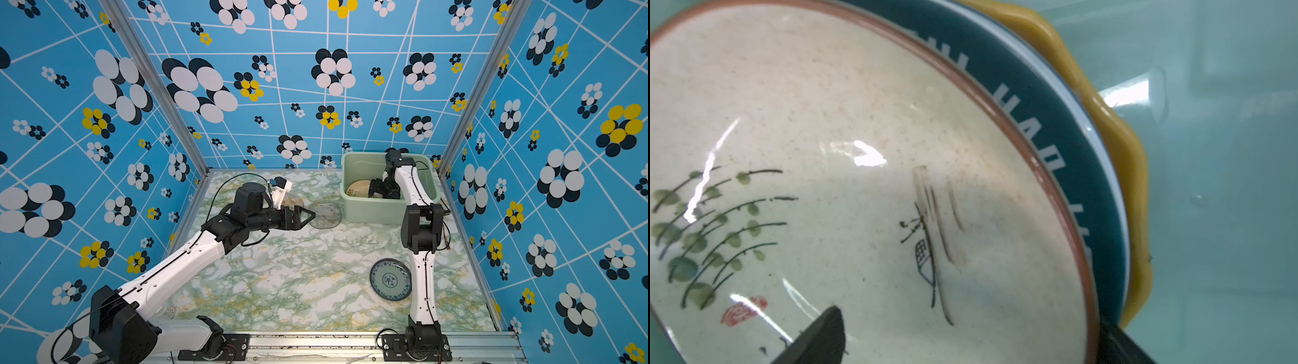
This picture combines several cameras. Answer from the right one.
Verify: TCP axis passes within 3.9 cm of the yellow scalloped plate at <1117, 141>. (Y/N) N.
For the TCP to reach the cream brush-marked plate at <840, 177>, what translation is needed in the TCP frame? 3.9 cm to the left, 4.1 cm up and 1.9 cm forward from the fingertips.
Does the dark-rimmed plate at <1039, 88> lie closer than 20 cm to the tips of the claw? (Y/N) Y.
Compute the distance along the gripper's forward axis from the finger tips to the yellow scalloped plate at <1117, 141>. Looks like 1.9 cm.
